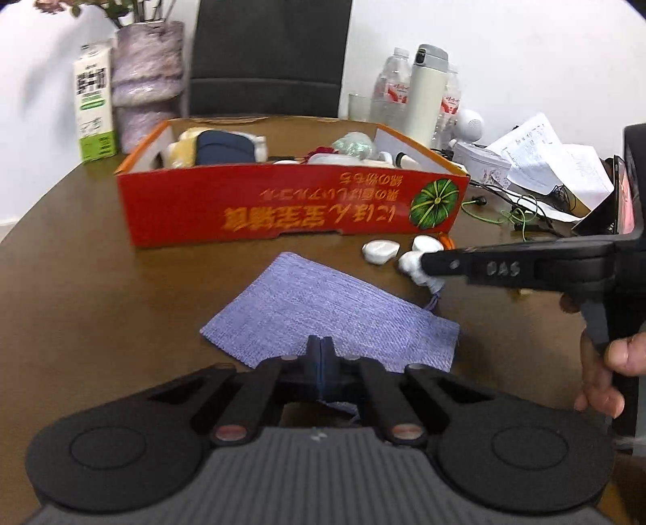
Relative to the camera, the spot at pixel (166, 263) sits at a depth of 8.6 in.
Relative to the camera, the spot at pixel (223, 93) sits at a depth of 16.2 in.
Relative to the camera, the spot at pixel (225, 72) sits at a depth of 15.3 in.
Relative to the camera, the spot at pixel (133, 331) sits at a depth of 6.4 in.
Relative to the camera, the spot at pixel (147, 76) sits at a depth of 13.5 in.
